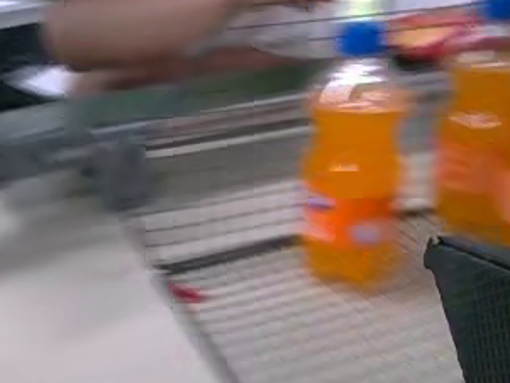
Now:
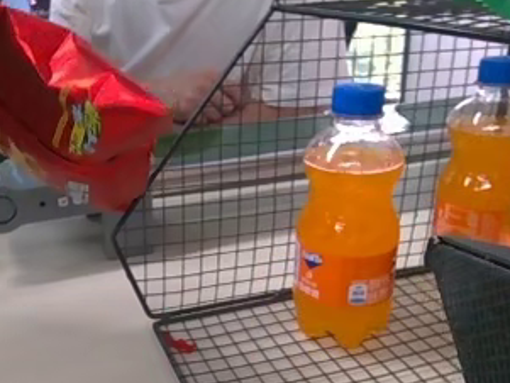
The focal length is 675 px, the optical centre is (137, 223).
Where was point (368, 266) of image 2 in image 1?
[376, 207]
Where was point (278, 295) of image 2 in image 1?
[288, 240]
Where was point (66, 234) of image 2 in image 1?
[64, 188]
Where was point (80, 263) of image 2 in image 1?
[81, 216]
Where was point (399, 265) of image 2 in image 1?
[399, 207]
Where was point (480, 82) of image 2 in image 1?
[485, 17]
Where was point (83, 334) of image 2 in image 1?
[91, 287]
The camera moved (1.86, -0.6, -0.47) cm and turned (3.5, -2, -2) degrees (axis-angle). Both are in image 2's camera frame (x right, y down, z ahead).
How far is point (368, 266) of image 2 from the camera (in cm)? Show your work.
Same point in image 1: (376, 207)
Lens distortion: small
Corrected for the turn = (376, 207) rotated by (-3.5, 2, 2) degrees = (403, 257)
Parallax in x = 403 - 368 = 35 px
Pixels from centre = 403 - 137 = 266 px
Depth = (focal length · move right - pixels from centre · move ahead) / parallax = (675 · 1.86 - 266 · (-0.47)) / 35 = (1255.5 - (-125.02)) / 35 = 1380.52 / 35 = 39.4 cm
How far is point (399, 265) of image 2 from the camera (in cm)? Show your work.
Same point in image 1: (399, 207)
Lens distortion: small
Corrected for the turn = (399, 207) rotated by (-3.5, 2, 2) degrees = (426, 258)
Parallax in x = 426 - 399 = 27 px
Pixels from centre = 426 - 137 = 289 px
Depth = (focal length · move right - pixels from centre · move ahead) / parallax = (675 · 1.86 - 289 · (-0.47)) / 27 = (1255.5 - (-135.83)) / 27 = 1391.33 / 27 = 51.5 cm
